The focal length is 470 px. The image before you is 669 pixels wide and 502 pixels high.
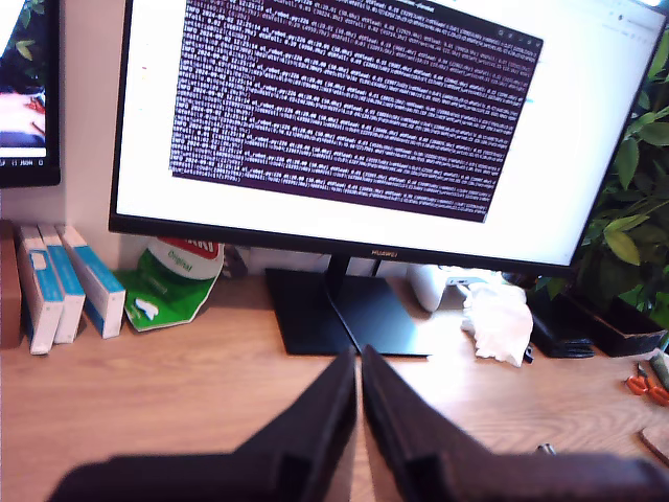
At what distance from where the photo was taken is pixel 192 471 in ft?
0.185

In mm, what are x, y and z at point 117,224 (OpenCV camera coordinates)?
(-214, -34, 445)

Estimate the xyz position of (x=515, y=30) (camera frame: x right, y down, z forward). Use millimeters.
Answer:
(171, -232, 480)

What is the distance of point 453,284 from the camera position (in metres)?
0.718

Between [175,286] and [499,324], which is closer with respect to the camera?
[175,286]

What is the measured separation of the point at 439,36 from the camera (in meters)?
0.459

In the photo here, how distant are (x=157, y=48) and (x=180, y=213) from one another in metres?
0.146

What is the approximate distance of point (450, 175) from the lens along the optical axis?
52.0 centimetres

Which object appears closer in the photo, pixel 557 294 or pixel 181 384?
pixel 181 384

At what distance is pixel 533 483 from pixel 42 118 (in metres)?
0.516

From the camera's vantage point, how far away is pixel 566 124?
54.3 cm

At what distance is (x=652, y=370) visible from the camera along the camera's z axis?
2.310 feet

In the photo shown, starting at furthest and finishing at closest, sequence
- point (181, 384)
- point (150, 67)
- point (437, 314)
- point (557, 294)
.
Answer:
point (557, 294) → point (437, 314) → point (181, 384) → point (150, 67)

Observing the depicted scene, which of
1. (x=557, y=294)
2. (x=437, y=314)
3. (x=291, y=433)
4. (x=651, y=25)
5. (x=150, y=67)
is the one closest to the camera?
(x=291, y=433)

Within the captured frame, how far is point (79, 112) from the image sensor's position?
0.499 metres

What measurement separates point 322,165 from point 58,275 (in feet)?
0.904

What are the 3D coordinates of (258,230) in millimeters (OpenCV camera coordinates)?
(-91, -31, 489)

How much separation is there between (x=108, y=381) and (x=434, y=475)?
1.416 ft

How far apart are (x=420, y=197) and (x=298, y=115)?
16.0 centimetres

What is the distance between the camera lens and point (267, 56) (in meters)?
0.425

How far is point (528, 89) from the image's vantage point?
0.509 meters

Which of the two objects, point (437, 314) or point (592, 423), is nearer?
point (592, 423)

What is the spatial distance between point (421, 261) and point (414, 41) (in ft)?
0.777
